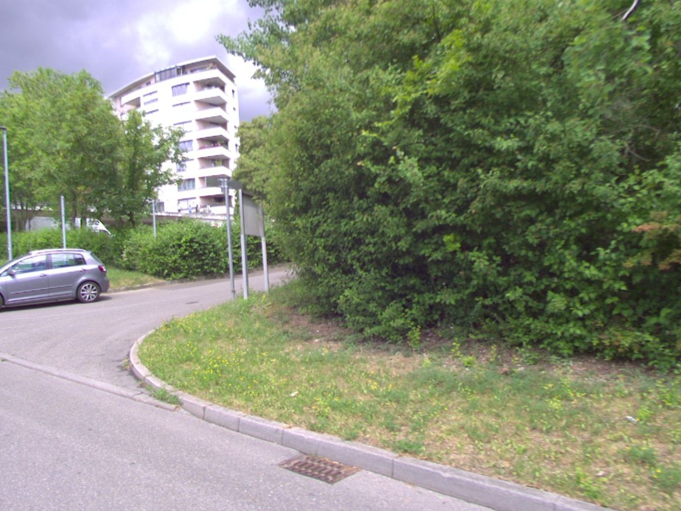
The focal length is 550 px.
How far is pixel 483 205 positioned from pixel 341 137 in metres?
1.74

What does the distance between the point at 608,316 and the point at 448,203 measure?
178cm

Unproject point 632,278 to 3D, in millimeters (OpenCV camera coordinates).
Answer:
(2521, 191, 5131)

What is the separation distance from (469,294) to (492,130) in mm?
1722

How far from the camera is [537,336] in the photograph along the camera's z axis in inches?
236

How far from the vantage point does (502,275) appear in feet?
18.8

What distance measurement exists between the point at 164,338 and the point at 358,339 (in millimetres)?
3592

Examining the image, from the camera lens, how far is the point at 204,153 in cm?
7654

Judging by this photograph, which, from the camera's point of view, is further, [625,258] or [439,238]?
[439,238]

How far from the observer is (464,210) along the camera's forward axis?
574 cm

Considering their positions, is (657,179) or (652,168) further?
(652,168)

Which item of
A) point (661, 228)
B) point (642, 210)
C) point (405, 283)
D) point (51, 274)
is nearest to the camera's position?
point (661, 228)

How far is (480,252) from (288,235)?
2.70 meters

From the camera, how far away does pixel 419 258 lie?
6472 millimetres

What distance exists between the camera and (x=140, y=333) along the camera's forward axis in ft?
33.9

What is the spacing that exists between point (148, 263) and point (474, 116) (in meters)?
16.3

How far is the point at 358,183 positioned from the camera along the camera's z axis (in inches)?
253

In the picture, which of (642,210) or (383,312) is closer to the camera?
(642,210)

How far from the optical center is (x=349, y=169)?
618 cm

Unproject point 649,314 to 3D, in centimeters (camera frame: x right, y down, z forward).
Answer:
(281, 53, 543)

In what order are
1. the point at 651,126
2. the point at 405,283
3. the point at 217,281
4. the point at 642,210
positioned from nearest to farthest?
1. the point at 651,126
2. the point at 642,210
3. the point at 405,283
4. the point at 217,281

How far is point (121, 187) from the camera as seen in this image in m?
21.5

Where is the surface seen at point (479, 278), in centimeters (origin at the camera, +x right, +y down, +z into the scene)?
(147, 23, 614)
